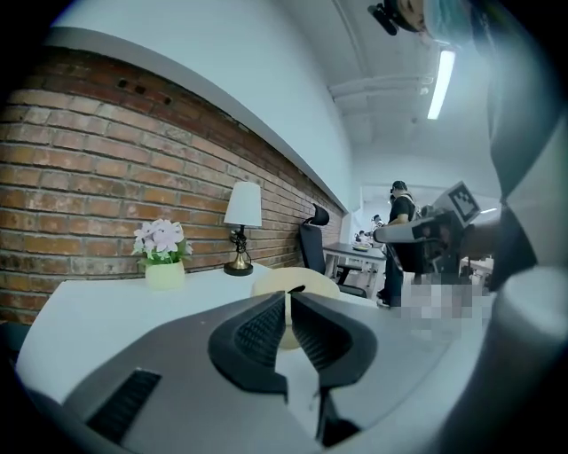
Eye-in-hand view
> How far off is the table lamp @ (243, 212) from whoever took this picture?
(A) 11.3 centimetres (B) 23.8 centimetres (C) 106.5 centimetres (D) 50.4 centimetres
D
> How much further from the camera does the spot at (336, 223) appear to be than the spot at (204, 308)?
(A) 218.4 centimetres (B) 610.9 centimetres (C) 365.3 centimetres
A
> quick check: the spot at (369, 249) or the spot at (210, 306) closer to cam?
(A) the spot at (369, 249) (B) the spot at (210, 306)
B
> At what distance from the camera does the spot at (173, 232) appear?
(A) 68.5 centimetres (B) 148.7 centimetres (C) 14.5 centimetres (D) 31.5 centimetres
D
> which one closer to camera, the spot at (216, 301) or the spot at (370, 118)?
(A) the spot at (370, 118) (B) the spot at (216, 301)
B
> Checking: how far is the spot at (370, 118) from the spot at (336, 223)?
(A) 216.3 centimetres (B) 110.6 centimetres
A
